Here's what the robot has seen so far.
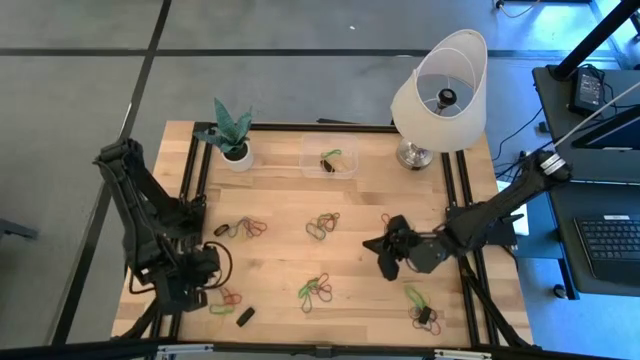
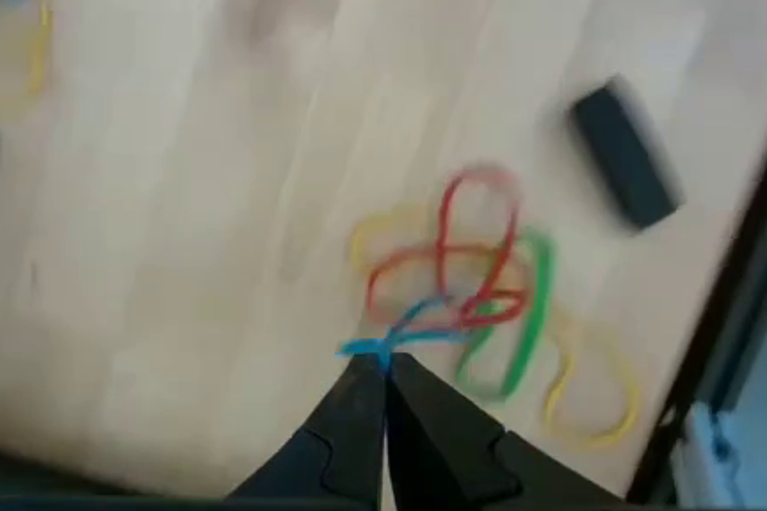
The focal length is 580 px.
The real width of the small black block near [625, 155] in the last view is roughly 21 mm.
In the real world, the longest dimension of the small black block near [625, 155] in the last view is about 57 mm.
